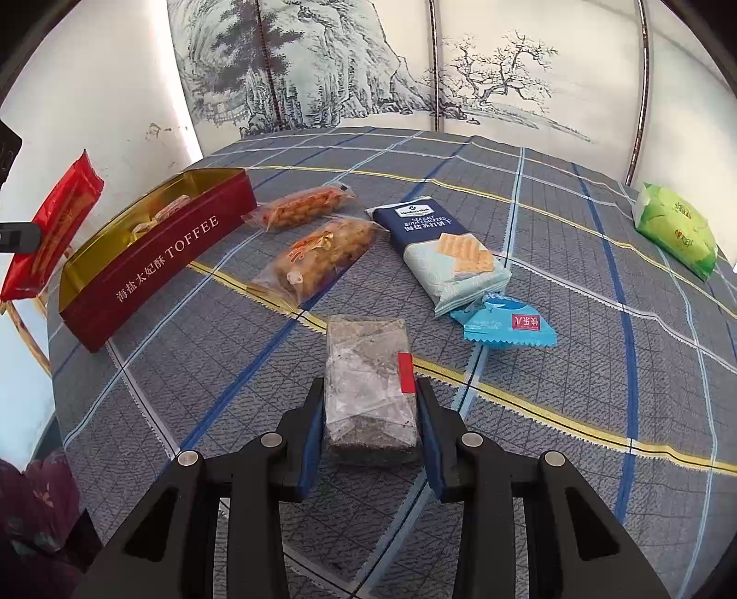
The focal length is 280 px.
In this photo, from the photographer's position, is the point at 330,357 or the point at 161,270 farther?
the point at 161,270

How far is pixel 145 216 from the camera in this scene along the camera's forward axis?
28.8 centimetres

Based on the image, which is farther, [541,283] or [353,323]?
[541,283]

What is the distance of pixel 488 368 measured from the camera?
0.135 meters

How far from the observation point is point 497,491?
0.055 m

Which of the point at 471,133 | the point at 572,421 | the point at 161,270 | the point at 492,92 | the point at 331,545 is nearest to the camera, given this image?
the point at 331,545

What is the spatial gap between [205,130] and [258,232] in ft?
3.432

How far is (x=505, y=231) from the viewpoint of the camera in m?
0.218

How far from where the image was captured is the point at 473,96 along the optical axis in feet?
1.586

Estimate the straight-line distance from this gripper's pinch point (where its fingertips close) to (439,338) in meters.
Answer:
0.048

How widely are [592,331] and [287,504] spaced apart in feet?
0.644

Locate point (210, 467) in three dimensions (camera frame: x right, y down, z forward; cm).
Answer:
(-4.8, 4.7, 6.6)

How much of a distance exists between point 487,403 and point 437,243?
0.109m

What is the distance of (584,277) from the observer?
0.174m

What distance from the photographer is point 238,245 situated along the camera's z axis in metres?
0.233

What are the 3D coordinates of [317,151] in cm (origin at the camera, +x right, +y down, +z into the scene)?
(-9.0, -27.6, 42.5)

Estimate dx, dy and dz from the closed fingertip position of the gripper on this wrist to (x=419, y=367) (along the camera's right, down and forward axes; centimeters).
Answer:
(2.4, -0.9, 1.1)

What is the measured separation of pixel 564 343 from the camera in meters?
0.138

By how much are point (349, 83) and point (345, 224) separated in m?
0.659

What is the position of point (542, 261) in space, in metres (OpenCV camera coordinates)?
(0.134, -0.040, 0.189)

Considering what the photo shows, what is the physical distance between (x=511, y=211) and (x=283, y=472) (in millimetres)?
279

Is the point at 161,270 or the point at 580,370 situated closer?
the point at 580,370

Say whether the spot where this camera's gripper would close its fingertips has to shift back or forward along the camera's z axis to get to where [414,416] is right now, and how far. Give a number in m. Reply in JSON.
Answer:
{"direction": "back", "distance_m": 0.032}

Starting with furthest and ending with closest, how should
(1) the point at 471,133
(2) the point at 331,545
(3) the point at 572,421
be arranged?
(1) the point at 471,133 → (3) the point at 572,421 → (2) the point at 331,545

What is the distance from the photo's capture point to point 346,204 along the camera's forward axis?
0.261 metres

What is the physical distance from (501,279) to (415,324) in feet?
0.204

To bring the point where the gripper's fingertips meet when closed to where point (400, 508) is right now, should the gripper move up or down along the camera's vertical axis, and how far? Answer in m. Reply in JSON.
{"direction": "down", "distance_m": 0.043}
